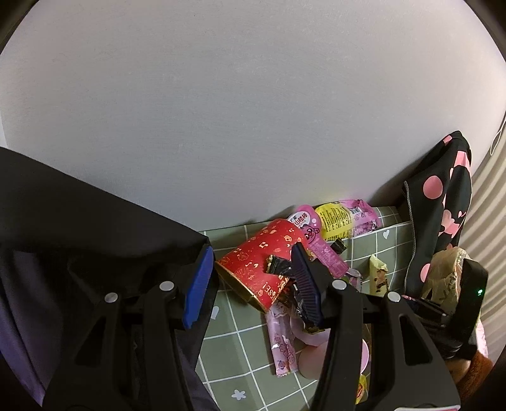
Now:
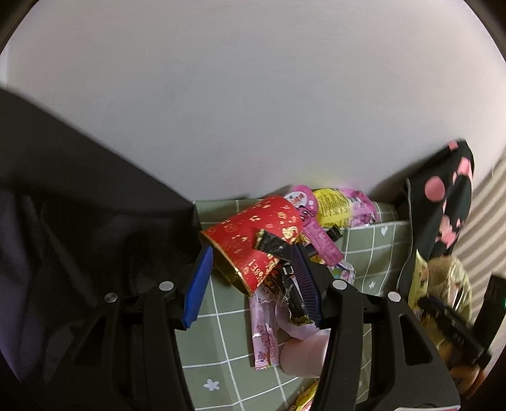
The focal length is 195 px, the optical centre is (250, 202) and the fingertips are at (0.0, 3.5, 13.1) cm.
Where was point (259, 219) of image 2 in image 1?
[267, 245]
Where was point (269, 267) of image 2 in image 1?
[281, 286]
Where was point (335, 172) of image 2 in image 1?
[338, 186]
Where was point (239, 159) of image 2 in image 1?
[244, 190]
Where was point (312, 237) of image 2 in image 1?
[318, 252]
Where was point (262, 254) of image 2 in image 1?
[274, 276]
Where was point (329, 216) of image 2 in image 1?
[332, 230]
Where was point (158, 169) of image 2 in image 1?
[169, 207]
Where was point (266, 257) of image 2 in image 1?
[277, 278]
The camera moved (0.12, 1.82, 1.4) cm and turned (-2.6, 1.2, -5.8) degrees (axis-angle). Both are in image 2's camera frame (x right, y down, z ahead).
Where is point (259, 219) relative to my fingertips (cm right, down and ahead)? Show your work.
In image 1: (267, 245)
Lens distortion: small
Without the rotation = (267, 245) rotated by (2.6, -1.2, 5.8) degrees = (259, 237)
Parallax in y = 237 - 219 = 18 px
Pixels from centre = 237 - 202 = 35 px
Depth = (focal length × move down - pixels from centre × move ahead) / parallax = (195 × 1.82 - 35 × 1.4) / 18 = (354.9 - 49) / 18 = 305.9 / 18 = 17.0 cm
Right of the camera = (x - centre x) × depth / focal length = (259 - 250) × 17.0 / 195 = 0.8 cm
Down from the camera = (y - centre y) × depth / focal length = (219 - 202) × 17.0 / 195 = 1.5 cm
Offset = (right, down, depth) - fingertips = (0.8, 1.5, 17.0) - (0.0, 3.5, 13.1) = (0.8, -2.0, 3.9) cm
Would closing now pinch that exact spot? no
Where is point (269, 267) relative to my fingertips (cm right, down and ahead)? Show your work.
In image 1: (281, 286)
Lens distortion: too large to triangulate
Depth ≈ 16.0 cm
Right of the camera ≈ 1.6 cm
Down from the camera ≈ 5.5 cm
Offset = (right, down, depth) - fingertips = (1.6, 5.5, 16.0) - (0.0, 3.5, 13.1) = (1.6, 2.0, 2.9) cm
Would closing now pinch that exact spot? no
